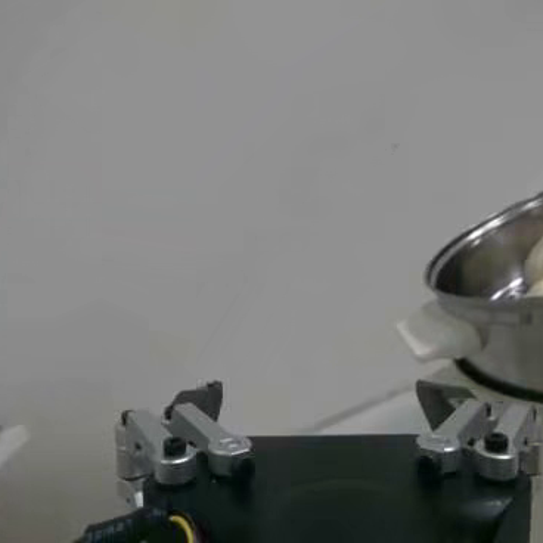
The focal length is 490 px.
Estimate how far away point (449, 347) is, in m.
0.337
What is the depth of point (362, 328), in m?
0.687
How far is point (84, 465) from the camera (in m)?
0.710
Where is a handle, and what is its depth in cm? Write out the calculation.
Location: (440, 337)
Opposite edges: (412, 353), (463, 320)
Size in pixels = √((463 - 412)² + (353 - 320)²) = 61 px
Actual size ≈ 4.3 cm
Distance = focal length · actual size / size in pixels = 490 · 4.3 / 61 = 34.5 cm
